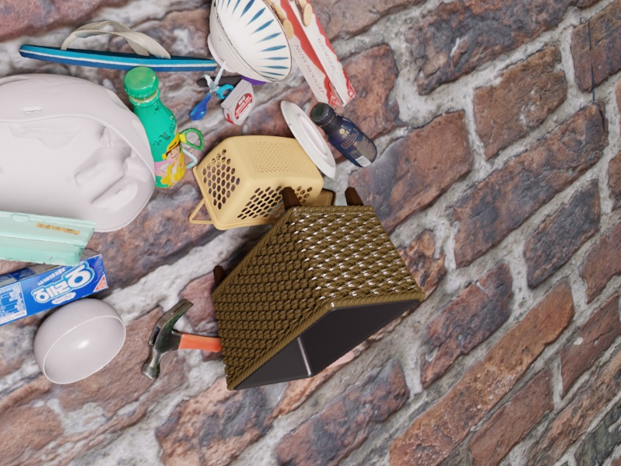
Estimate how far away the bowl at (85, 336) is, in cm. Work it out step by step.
Opposite edges: (34, 340), (125, 340)
Real size across the view ≈ 13.2 cm
Apparent size = 125 - 34 = 91 px
Focal length ≈ 710 px
Distance = focal length × real size / apparent size = 710 × 13.2 / 91 = 103.0 cm
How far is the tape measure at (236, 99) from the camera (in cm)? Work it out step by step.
Opposite edges: (252, 86), (225, 119)
Real size across the view ≈ 6.8 cm
Apparent size = √((252 - 225)² + (119 - 86)²) = 43 px
Distance = focal length × real size / apparent size = 710 × 6.8 / 43 = 112.3 cm
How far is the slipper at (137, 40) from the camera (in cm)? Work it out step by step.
Opposite edges: (20, 46), (216, 66)
Real size across the view ≈ 27.4 cm
Apparent size = √((216 - 20)² + (66 - 46)²) = 197 px
Distance = focal length × real size / apparent size = 710 × 27.4 / 197 = 98.8 cm
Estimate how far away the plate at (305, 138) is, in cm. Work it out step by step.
Opposite edges: (282, 101), (335, 175)
Real size across the view ≈ 15.5 cm
Apparent size = √((335 - 282)² + (175 - 101)²) = 91 px
Distance = focal length × real size / apparent size = 710 × 15.5 / 91 = 120.9 cm
